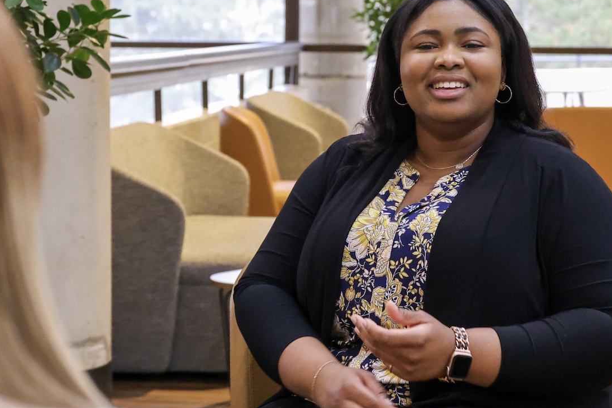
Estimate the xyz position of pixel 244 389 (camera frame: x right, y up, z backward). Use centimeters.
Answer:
(-11, -33, -211)

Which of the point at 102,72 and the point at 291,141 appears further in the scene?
the point at 291,141

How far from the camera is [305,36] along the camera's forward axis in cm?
1033

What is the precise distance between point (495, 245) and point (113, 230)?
254cm

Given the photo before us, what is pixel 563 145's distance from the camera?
2.08 meters

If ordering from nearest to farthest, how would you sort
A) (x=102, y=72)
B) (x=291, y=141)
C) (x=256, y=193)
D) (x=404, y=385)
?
1. (x=404, y=385)
2. (x=102, y=72)
3. (x=256, y=193)
4. (x=291, y=141)

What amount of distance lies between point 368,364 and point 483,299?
219mm

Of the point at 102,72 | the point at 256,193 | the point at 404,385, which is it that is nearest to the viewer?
the point at 404,385

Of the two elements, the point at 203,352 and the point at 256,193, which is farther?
the point at 256,193

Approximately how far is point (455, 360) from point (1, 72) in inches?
51.5

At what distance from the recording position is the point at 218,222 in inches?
189

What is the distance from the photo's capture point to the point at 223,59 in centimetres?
700

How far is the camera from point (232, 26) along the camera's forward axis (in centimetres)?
1052

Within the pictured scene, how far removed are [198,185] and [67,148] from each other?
1427 mm

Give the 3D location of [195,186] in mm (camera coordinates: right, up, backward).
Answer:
(-475, 74, -5056)

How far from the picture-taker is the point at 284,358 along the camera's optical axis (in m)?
1.94

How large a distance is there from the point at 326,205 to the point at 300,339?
0.89 ft

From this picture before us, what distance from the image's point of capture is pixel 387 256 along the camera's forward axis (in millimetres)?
1980

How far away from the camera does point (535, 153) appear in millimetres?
1995

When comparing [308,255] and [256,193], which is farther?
[256,193]

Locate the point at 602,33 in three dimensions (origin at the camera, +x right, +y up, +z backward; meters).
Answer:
(2.57, 1.48, -10.15)

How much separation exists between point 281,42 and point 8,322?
944 cm

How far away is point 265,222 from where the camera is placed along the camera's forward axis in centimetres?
477
